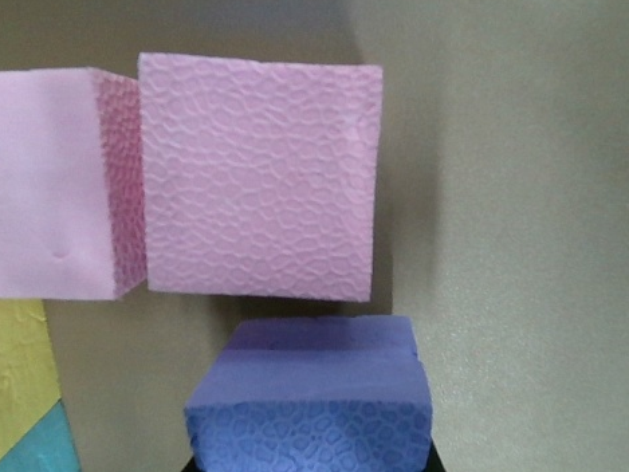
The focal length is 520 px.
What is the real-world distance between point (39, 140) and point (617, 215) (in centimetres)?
18.8

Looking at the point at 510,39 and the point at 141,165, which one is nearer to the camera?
the point at 141,165

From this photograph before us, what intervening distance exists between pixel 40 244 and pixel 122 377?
93mm

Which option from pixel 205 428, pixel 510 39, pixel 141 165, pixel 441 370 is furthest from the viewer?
pixel 441 370

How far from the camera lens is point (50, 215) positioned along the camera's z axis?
0.458 feet

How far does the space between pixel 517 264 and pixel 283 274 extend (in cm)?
10.1

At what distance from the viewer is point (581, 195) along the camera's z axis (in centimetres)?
18.4

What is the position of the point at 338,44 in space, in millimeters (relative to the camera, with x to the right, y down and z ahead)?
(9, -67, 184)

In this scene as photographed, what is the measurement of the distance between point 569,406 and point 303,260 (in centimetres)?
13.9

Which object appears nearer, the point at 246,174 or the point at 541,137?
the point at 246,174

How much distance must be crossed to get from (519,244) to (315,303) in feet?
0.264

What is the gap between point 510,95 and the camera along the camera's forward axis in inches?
7.11

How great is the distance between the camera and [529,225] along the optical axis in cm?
18.8

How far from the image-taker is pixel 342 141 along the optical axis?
0.128 meters

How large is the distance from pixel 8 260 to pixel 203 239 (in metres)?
0.053

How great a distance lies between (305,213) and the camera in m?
0.132

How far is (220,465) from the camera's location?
124mm

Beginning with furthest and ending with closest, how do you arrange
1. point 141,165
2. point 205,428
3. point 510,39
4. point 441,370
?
1. point 441,370
2. point 510,39
3. point 141,165
4. point 205,428

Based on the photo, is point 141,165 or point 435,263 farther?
point 435,263

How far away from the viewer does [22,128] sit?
0.136 meters

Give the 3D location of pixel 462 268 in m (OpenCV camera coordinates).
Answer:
(0.056, 0.012, 0.193)

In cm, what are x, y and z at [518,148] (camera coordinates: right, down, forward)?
(7.4, -3.2, 18.3)

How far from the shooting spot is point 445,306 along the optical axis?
197 mm
